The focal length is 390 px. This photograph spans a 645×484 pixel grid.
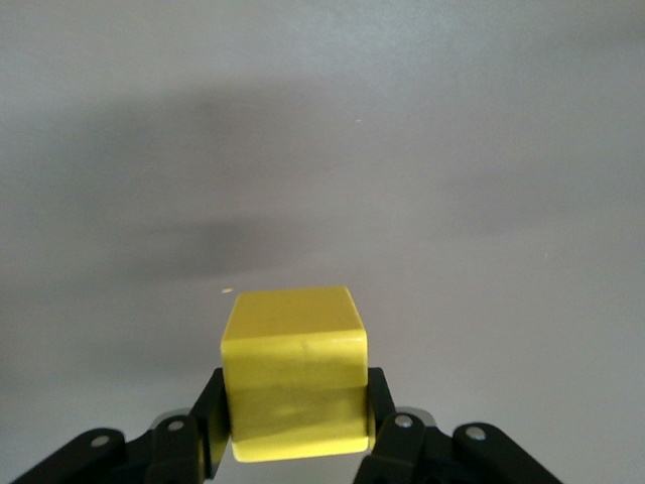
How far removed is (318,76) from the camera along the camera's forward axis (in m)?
0.299

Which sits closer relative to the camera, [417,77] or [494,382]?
[417,77]

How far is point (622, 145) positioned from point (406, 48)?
21.0 cm

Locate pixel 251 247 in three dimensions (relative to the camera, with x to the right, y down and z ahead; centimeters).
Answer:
(-6.7, 0.4, 35.4)

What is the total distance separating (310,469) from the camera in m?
0.479

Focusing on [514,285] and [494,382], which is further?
[494,382]

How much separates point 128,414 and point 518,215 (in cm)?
45.4

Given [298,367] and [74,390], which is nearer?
[298,367]

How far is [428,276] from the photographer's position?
37.7 cm

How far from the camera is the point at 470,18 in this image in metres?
0.288

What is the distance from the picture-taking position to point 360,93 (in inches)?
12.04

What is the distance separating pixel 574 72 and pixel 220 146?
29.0 centimetres

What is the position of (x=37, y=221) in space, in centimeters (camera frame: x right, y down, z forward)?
(-24.7, -1.9, 33.2)

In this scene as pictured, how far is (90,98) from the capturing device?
295 millimetres

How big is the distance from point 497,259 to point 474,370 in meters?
0.137

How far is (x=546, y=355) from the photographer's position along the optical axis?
1.399 feet

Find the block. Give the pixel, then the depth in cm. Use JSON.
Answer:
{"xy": [295, 371], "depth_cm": 13.0}

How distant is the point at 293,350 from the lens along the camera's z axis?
0.129m
